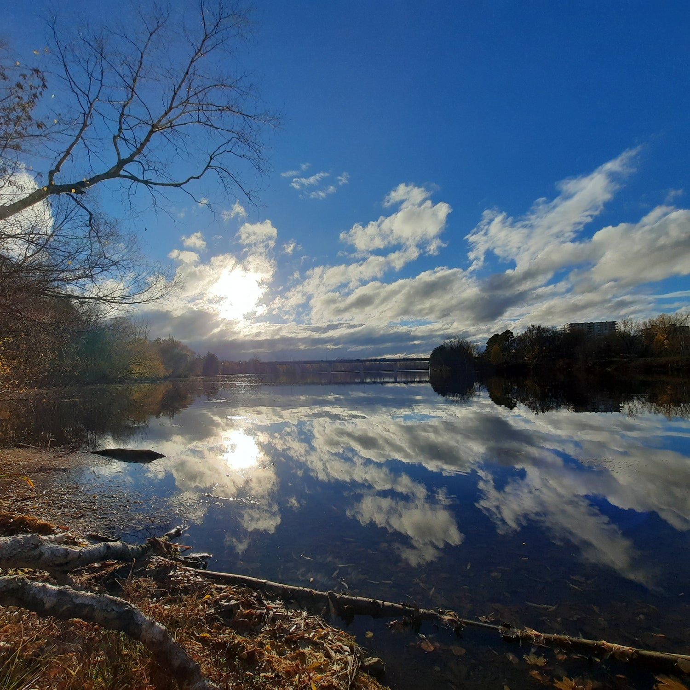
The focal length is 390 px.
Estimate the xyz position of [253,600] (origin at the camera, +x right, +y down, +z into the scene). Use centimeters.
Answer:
(-111, 310, 470)

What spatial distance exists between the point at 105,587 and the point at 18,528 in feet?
7.05

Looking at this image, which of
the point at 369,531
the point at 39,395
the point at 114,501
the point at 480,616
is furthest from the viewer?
the point at 39,395

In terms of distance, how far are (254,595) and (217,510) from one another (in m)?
3.88

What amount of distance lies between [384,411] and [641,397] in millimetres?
22111

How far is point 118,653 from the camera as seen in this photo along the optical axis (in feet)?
10.5

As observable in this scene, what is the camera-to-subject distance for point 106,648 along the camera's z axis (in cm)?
323

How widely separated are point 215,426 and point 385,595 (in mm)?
18103

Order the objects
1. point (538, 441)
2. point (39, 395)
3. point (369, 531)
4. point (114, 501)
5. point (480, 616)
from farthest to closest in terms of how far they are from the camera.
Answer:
point (39, 395), point (538, 441), point (114, 501), point (369, 531), point (480, 616)

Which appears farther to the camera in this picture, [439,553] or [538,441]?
[538,441]

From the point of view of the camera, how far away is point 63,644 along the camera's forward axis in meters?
3.21

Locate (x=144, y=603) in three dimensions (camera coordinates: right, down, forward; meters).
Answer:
(-2.19, 2.82, 4.22)

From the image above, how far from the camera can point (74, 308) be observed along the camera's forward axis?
823 cm

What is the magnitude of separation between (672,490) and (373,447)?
8.58m

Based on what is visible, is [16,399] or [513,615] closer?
[513,615]

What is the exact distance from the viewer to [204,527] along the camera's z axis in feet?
24.4

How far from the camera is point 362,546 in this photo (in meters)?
6.51

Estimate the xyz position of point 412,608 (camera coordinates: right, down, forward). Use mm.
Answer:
(796, 3115, 4562)

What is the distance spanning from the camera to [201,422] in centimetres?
2352

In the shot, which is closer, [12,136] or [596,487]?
[12,136]

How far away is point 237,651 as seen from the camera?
12.0 feet

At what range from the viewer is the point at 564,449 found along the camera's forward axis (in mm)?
13586

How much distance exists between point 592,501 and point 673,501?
1.69 meters
